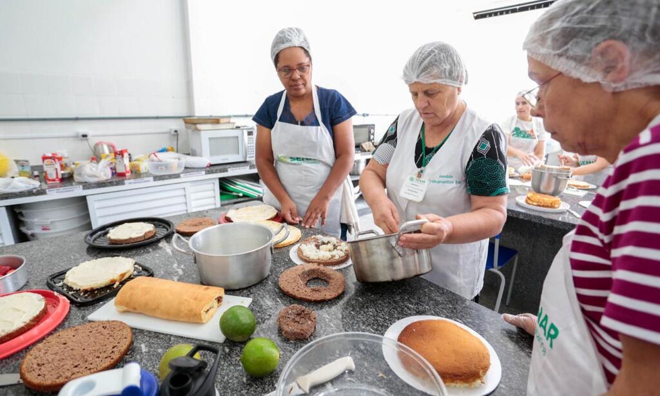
Operator: From where the camera is, is the black baking tray at pixel (92, 293) the more distant one compared to the round sponge cake at pixel (448, 351)? Yes or no?
Robot: Yes.
Operator: Which would the camera see as farther away: the spot at pixel (170, 308) or the spot at pixel (596, 56)?
Robot: Looks like the spot at pixel (170, 308).
Operator: how far away is the spot at pixel (657, 199) from the camera in this shot
Robot: Roughly 45.1 centimeters.
Operator: camera to the spot at pixel (604, 89) distance pls
Robot: Somewhere near 57.0 centimeters.
Operator: If I'm looking through this camera, how far away is the baked bread roll at pixel (169, 300)?
Robot: Its depth is about 91.1 centimeters.
